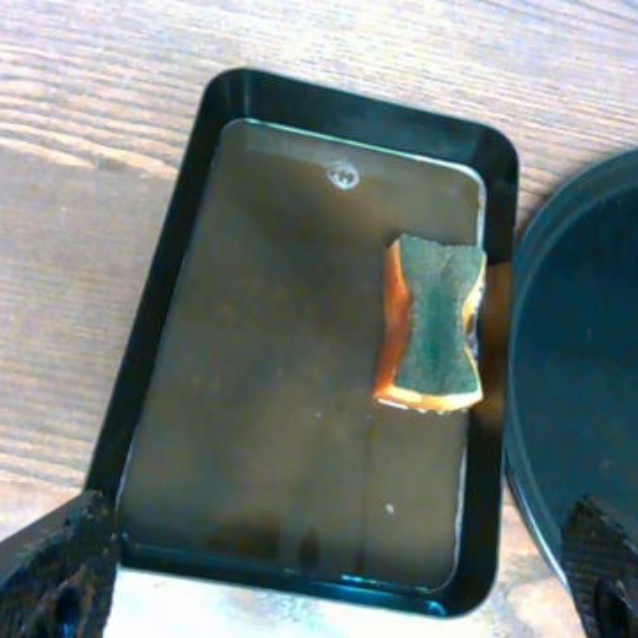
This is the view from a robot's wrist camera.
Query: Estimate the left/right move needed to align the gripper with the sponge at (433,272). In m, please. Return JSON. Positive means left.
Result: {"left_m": -0.051}
